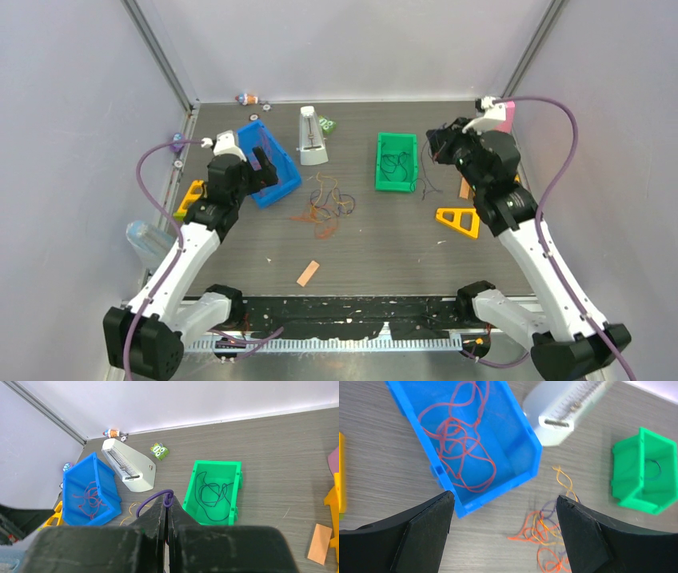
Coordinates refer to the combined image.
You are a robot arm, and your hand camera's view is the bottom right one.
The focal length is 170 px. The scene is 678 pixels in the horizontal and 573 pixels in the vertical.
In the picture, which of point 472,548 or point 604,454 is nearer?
point 472,548

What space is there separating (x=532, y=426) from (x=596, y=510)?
24.6cm

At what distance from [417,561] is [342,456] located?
28.7 centimetres

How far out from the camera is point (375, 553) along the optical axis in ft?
0.199

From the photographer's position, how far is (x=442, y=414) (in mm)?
329

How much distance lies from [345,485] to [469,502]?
0.643 ft

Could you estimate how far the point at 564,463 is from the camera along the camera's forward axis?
1.320ft

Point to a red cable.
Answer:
(464, 450)

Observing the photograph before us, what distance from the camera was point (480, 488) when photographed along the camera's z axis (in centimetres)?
32.8

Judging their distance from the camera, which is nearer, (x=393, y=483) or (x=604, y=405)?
(x=393, y=483)

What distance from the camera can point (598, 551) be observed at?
8.0 centimetres

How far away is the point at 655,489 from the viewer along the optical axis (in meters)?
0.427

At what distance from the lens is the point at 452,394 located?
338 mm

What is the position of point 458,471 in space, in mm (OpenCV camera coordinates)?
(-92, -11, 321)

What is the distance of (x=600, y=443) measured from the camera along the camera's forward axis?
1.477 feet

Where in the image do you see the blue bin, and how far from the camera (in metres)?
[531, 441], 0.258 metres

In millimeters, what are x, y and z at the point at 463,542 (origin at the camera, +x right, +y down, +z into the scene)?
(-79, 115, 303)

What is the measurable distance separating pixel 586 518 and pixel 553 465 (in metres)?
0.308
